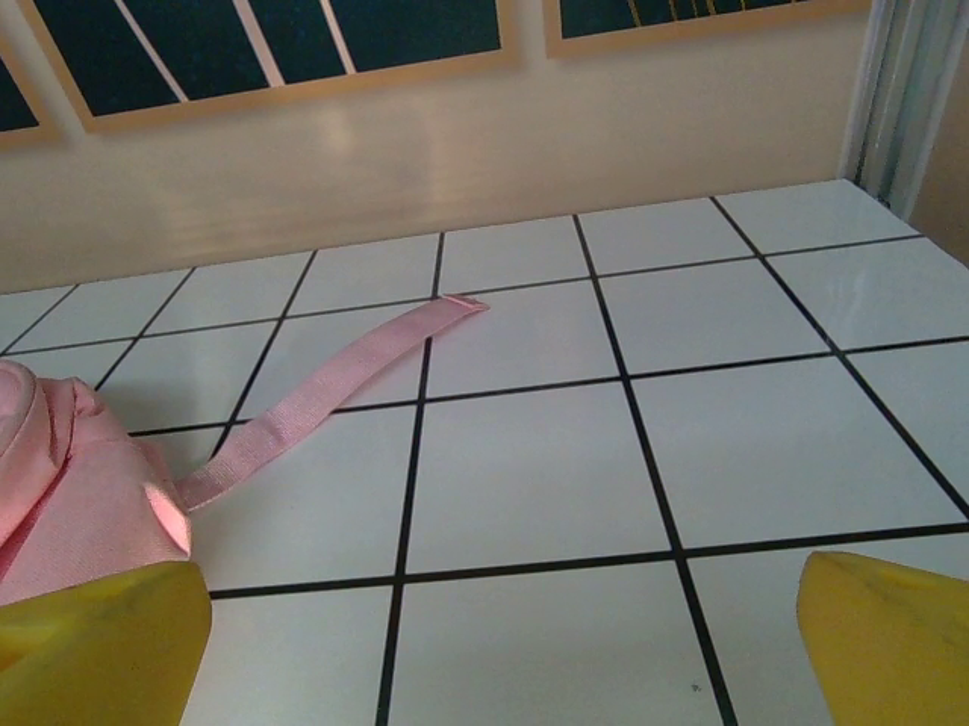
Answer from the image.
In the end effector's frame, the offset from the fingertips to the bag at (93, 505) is 13.5 centimeters left, 5.9 centimeters down and 9.1 centimeters forward.
